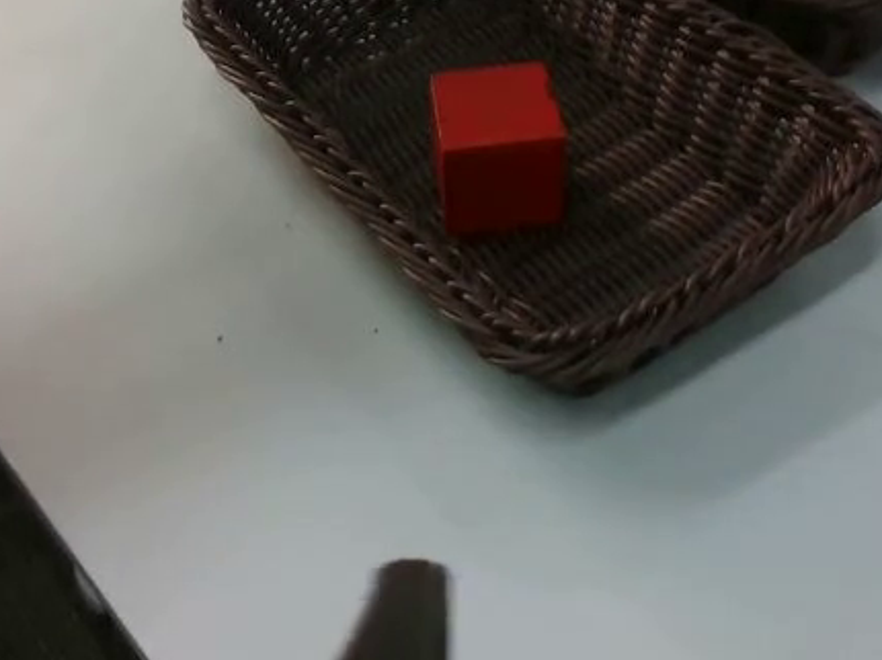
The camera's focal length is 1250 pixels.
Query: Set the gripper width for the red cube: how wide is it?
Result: 5.1 centimeters
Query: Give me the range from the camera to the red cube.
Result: 49.8 centimeters
